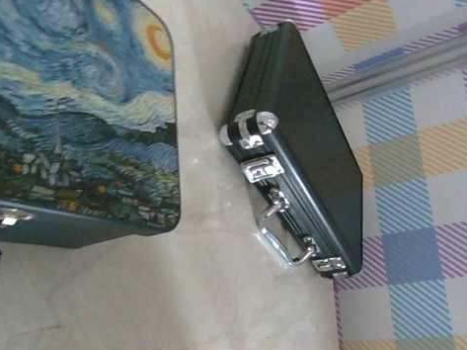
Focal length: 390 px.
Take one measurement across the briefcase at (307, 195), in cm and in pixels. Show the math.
Actual span ≈ 31.6 cm
Opposite edges: (248, 57), (343, 277)
Apparent span = √((343 - 248)² + (277 - 57)²) = 240 px
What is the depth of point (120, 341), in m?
0.251
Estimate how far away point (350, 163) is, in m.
0.598
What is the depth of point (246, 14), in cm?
52.2
